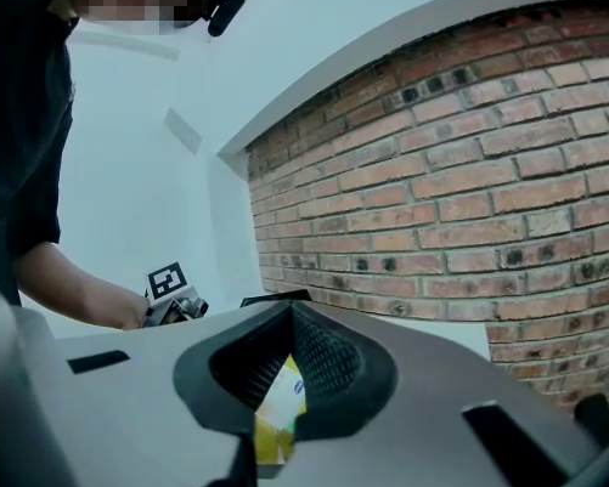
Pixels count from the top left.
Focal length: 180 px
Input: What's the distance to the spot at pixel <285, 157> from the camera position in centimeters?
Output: 64.7
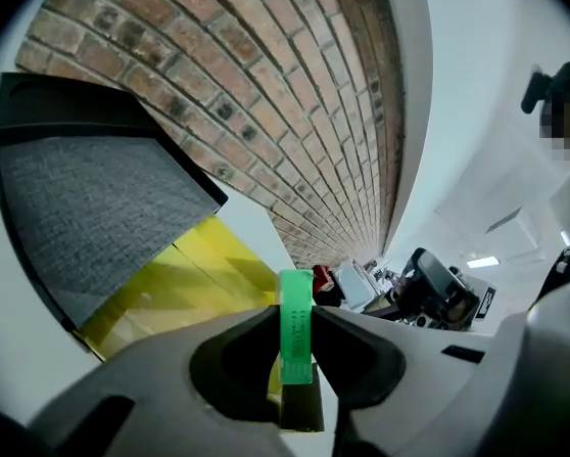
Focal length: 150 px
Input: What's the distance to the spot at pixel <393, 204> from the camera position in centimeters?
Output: 124.6
